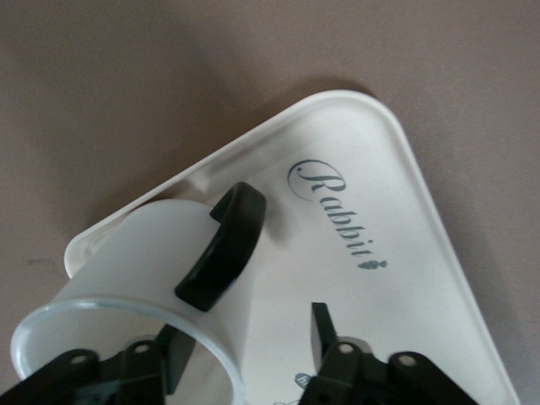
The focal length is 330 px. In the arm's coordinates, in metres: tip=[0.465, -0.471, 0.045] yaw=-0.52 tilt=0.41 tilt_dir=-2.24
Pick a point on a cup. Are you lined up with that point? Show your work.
Cup: at (135, 279)
Where the gripper would land: (253, 323)
Error right in the picture ≈ -0.038 m
Error up in the picture ≈ 0.053 m
Picture right, in the arm's axes = (cos(yaw), sin(yaw)) = (cos(-0.52), sin(-0.52)) = (0.868, -0.497)
Picture up, in the arm's axes = (-sin(yaw), cos(yaw)) = (0.497, 0.868)
Move = error right * picture right + error up * picture up = -0.038 * (0.868, -0.497) + 0.053 * (0.497, 0.868) = (-0.007, 0.065) m
New position = tip + move = (0.465, -0.471) + (-0.007, 0.065) = (0.458, -0.406) m
Length of the move = sqrt((-0.007)^2 + 0.065^2) = 0.065 m
Lined up (within 0.02 m)? 0.065 >= 0.02, so no
